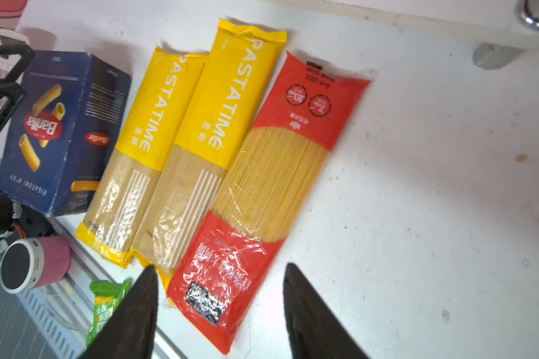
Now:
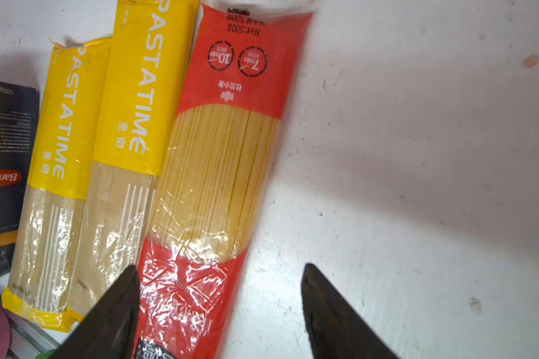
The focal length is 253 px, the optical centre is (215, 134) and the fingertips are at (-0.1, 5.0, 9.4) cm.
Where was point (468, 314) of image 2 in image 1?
[439, 321]
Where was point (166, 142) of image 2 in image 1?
[238, 146]
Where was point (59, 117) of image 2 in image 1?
[154, 105]
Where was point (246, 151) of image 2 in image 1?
[301, 169]
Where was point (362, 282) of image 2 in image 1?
[366, 282]
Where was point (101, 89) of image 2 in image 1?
[191, 91]
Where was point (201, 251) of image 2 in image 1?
[252, 231]
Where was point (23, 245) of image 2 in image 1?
[103, 193]
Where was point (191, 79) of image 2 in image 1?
[269, 105]
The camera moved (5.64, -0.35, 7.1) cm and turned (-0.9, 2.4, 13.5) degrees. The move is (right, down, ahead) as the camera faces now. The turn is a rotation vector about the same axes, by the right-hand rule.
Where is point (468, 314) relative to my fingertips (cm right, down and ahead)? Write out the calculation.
In image 1: (439, 321)
Lens distortion: small, but non-square pixels can throw off triangulation
Estimated depth ≈ 14.8 cm
Right of the camera ≈ 14.9 cm
Down from the camera ≈ 9.9 cm
From the fingertips = (right, down, depth) − fingertips = (14.9, 9.9, 14.8) − (-0.1, 5.0, 9.4) = (15.0, 4.9, 5.4) cm
Is that point where the fingertips would close? no
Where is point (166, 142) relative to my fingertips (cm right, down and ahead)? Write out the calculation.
In image 1: (238, 146)
Lens distortion: small
With the camera's turn undone = (238, 146) rotated by (0.9, -2.4, -13.5) degrees = (229, 138)
Parallax in x = 229 − 166 = 63 px
Pixels from centre = 229 − 215 = 14 px
Depth = (focal length × move right − pixels from centre × move ahead) ÷ parallax = (253 × 5.64 − 14 × 7.1) ÷ 63 = (1426.92 − 99.4) ÷ 63 = 1327.52 ÷ 63 = 21.1 cm
Right of the camera = (x − centre x) × depth ÷ focal length = (166 − 215) × 21.1 ÷ 253 = -4.1 cm
Down from the camera = (y − centre y) × depth ÷ focal length = (142 − 134) × 21.1 ÷ 253 = 0.7 cm
From the fingertips = (right, down, depth) − fingertips = (-4.1, 0.7, 21.1) − (-0.1, 5.0, 9.4) = (-4.0, -4.3, 11.7) cm
Is that point where the fingertips would close? no
